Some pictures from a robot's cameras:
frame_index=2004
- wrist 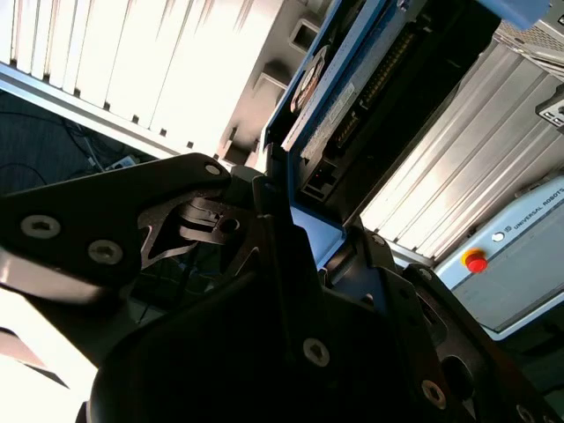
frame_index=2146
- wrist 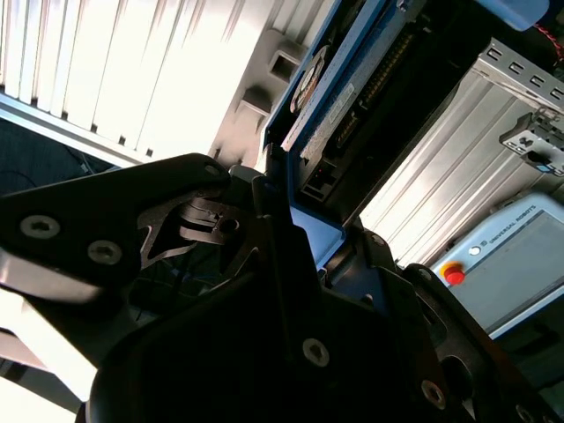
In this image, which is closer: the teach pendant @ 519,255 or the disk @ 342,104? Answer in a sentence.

That would be the disk.

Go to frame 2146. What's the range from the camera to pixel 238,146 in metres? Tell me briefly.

Estimated at 0.484 m.

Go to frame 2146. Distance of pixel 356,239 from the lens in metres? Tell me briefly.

Close to 0.129 m.

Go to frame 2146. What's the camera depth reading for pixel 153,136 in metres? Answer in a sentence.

It's about 0.486 m away.

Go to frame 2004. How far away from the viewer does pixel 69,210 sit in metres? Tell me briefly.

About 0.075 m from the camera.

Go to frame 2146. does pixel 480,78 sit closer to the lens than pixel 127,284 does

no

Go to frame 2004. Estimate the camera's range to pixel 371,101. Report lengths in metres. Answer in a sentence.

The depth is 0.112 m.

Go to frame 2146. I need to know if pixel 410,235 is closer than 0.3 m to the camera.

no

